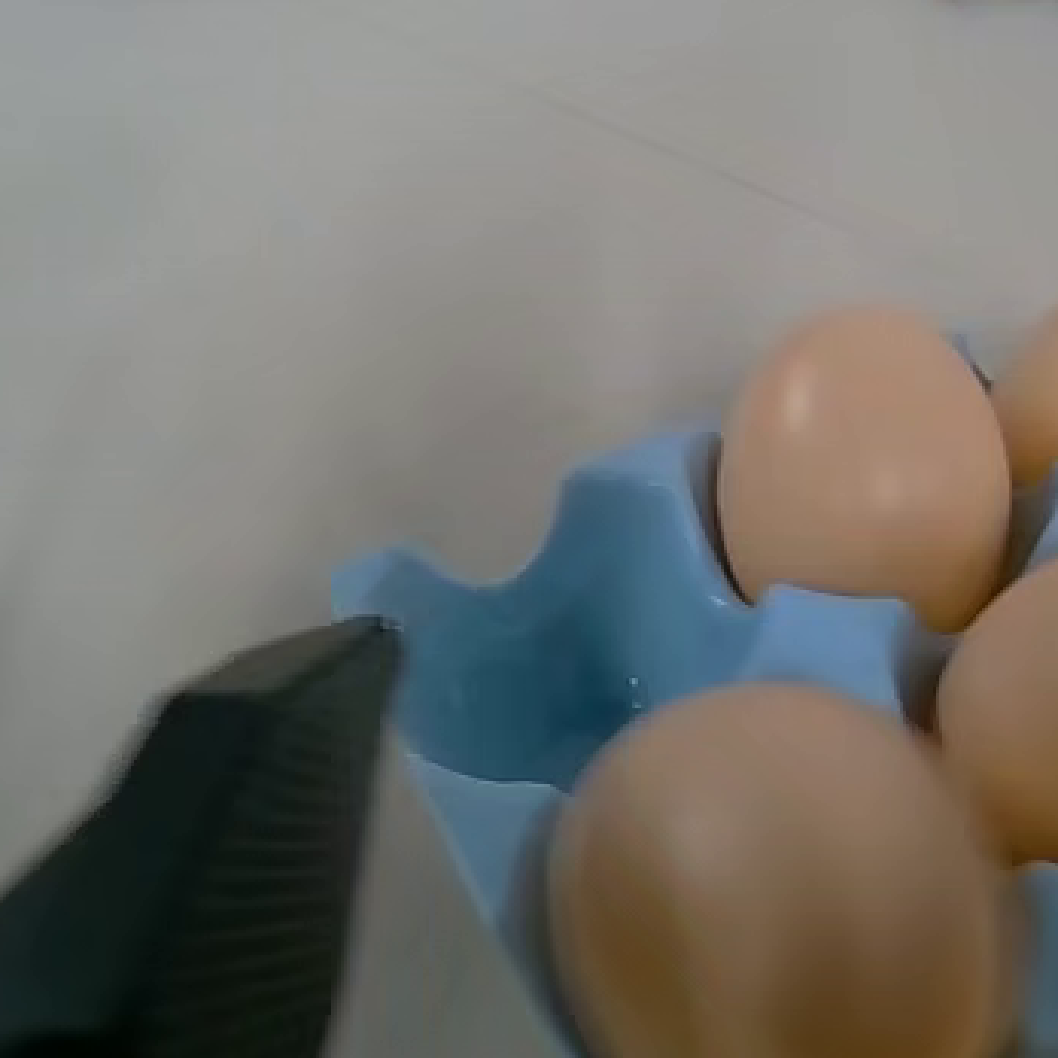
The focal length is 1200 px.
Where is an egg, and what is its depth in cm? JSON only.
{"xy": [782, 913], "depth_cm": 10.6}
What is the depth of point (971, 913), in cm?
10.9
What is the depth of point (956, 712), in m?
0.135
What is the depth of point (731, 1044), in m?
0.104
